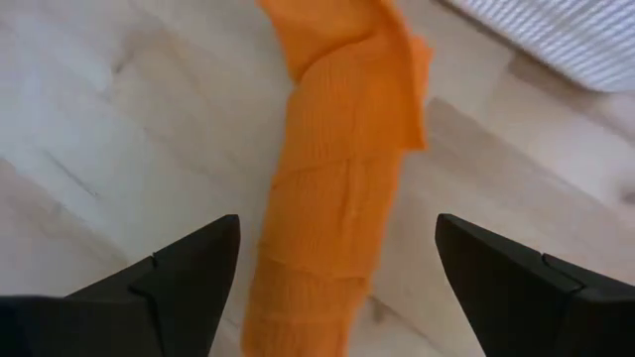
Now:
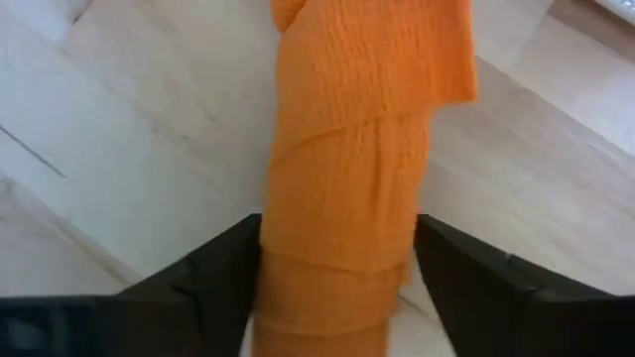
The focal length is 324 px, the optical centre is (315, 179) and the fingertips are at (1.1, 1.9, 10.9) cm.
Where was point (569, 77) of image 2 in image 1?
[526, 124]
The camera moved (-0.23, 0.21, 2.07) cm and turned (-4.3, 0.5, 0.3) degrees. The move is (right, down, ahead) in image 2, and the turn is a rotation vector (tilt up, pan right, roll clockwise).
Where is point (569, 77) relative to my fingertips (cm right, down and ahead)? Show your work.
Match in image 1: (526, 124)
Lens distortion: small
Without the rotation = (526, 124) rotated by (4.3, -0.5, -0.3) degrees = (525, 98)
Parallax in x = 525 - 569 = -44 px
Pixels from centre = 525 - 315 = 210 px
Depth = (focal length * move right - pixels from centre * move ahead) / parallax = (324 * (-0.23) - 210 * 2.07) / (-44) = (-74.52 - 434.7) / (-44) = -509.22 / (-44) = 11.6 cm
Right of the camera = (x - centre x) * depth / focal length = (569 - 315) * 11.6 / 324 = 9.1 cm
Down from the camera = (y - centre y) * depth / focal length = (77 - 179) * 11.6 / 324 = -3.7 cm
Offset = (right, down, depth) - fingertips = (9.1, -3.7, 11.6) - (1.1, 1.9, 10.9) = (8.0, -5.6, 0.7) cm
Would the fingertips close on that exact spot? no
